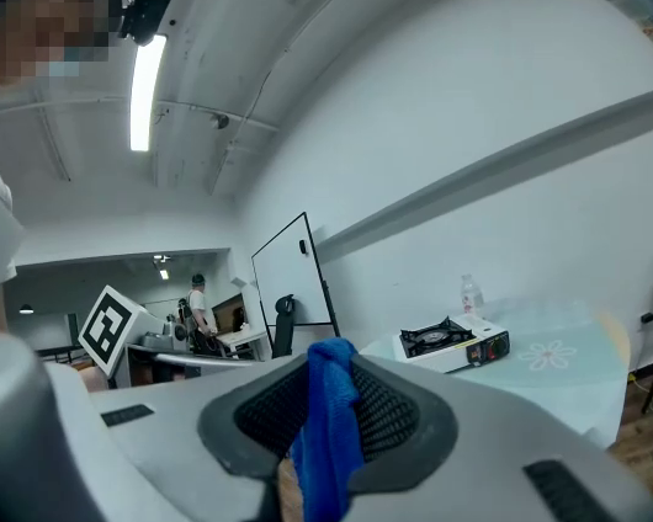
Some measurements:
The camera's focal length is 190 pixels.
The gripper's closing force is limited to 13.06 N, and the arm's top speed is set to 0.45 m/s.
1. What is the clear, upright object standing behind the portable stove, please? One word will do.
Bottle
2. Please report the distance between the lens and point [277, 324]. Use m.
1.50 m.
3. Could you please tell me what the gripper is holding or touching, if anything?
The gripper is holding a blue cloth.
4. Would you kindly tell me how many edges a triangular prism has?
Nine edges
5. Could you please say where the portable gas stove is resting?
On the table
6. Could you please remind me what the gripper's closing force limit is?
The gripper's closing force is limited to 13.06 N.
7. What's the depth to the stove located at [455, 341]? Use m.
I'd say 0.44 m.
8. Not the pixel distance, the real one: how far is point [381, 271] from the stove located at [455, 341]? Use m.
Somewhere around 0.90 m.
